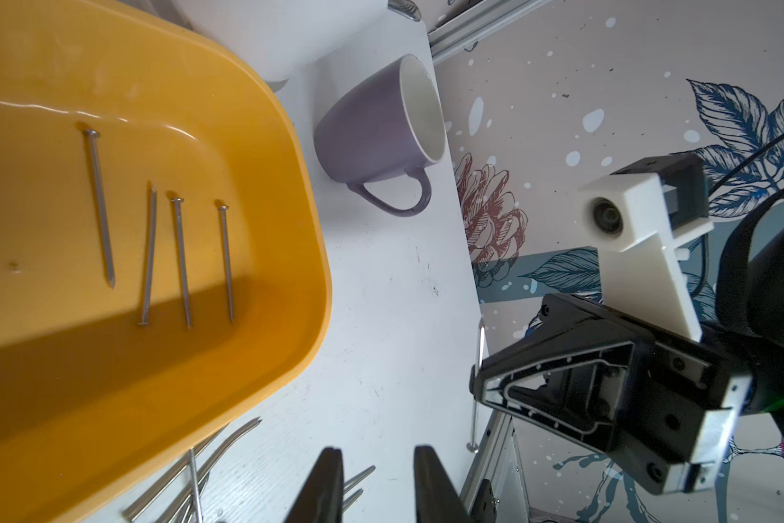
### is it lined up with the purple mug within 0.05 m or not
no

### what is distance of the shallow yellow plastic storage box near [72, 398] to the camera
Measure in m. Answer in a sentence.
It's about 0.146 m away.

### Left or right: which way must the jaws travel to line up with the shallow yellow plastic storage box? Tell me briefly.
From what I can see, left.

### how much further forward from the jaw tips to the purple mug
Measure in m. Tell me briefly.
Around 0.212 m forward.

